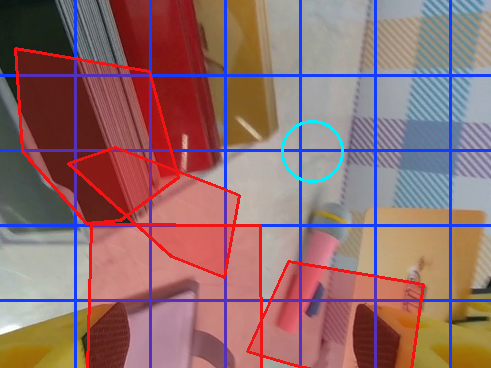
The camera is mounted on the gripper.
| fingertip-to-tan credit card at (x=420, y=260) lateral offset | 6.2 cm to the right. |
